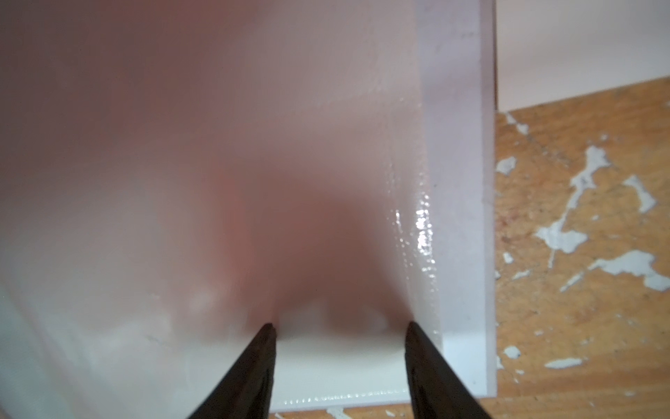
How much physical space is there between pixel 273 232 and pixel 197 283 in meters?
0.042

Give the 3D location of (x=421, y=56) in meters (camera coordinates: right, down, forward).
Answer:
(0.026, -0.043, 0.072)

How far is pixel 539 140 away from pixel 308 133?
0.255 feet

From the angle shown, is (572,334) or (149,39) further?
(572,334)

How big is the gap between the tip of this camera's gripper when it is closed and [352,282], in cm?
2.2

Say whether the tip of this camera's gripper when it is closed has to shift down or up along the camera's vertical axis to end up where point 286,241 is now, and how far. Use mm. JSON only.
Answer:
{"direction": "up", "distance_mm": 37}

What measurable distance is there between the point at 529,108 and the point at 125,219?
0.151 m

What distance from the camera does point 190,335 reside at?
4.29 inches

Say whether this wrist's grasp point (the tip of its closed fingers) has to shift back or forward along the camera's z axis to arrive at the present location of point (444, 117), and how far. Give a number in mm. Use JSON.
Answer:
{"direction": "back", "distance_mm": 18}

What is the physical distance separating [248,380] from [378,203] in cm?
6.7

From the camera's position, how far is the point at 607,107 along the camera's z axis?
75 mm

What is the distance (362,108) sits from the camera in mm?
77

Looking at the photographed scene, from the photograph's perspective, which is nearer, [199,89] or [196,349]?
[199,89]

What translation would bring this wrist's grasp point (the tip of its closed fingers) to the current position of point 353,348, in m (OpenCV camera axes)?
(0.008, 0.010, 0.011)

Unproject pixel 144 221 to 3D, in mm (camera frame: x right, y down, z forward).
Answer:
(-76, 6, 93)

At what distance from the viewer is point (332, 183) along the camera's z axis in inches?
3.34

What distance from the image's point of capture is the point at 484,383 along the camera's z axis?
0.355ft

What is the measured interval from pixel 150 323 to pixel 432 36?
0.156 metres

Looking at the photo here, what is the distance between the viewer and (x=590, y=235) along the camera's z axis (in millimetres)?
86

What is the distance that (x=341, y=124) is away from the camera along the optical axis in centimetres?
7.9

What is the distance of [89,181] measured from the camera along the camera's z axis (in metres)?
0.089

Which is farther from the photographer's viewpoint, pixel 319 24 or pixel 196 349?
pixel 196 349

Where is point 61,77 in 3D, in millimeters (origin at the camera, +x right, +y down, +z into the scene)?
(-92, -40, 78)

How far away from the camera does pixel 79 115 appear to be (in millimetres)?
82

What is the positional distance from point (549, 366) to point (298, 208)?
129 mm
